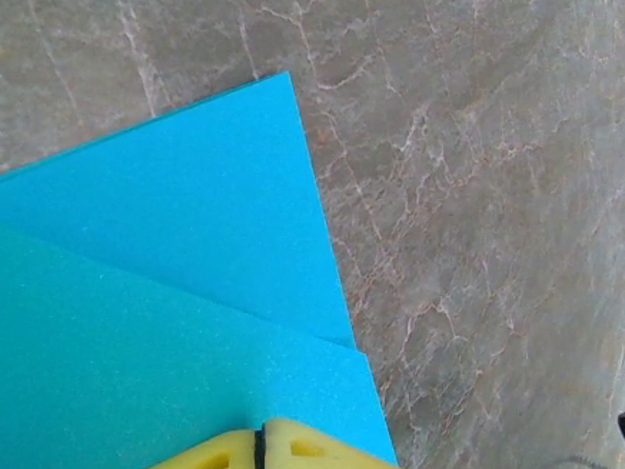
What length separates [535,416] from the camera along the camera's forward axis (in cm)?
20.8

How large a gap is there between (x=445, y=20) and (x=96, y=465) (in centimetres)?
12.4

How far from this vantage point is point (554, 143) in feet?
0.671

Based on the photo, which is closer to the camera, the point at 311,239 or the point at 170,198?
the point at 170,198

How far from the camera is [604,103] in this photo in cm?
25.0

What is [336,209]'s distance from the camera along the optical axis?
111 mm

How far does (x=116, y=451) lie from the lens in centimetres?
7.3

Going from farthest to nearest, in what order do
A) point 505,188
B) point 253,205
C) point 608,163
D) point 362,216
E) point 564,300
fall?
point 608,163, point 564,300, point 505,188, point 362,216, point 253,205

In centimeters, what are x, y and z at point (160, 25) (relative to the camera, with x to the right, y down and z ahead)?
(-2.1, -3.0, 7.8)

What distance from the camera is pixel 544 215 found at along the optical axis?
201 mm

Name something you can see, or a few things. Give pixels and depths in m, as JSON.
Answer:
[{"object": "paper", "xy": [99, 316], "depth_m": 0.071}]

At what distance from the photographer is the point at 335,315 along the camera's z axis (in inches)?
4.30

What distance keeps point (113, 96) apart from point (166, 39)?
0.012 metres

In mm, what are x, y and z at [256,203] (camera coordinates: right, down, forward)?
(-9, -5, 91)

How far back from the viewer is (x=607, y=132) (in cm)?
25.7

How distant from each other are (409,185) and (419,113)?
17 mm

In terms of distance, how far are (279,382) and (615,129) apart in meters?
0.233

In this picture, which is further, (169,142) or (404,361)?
(404,361)
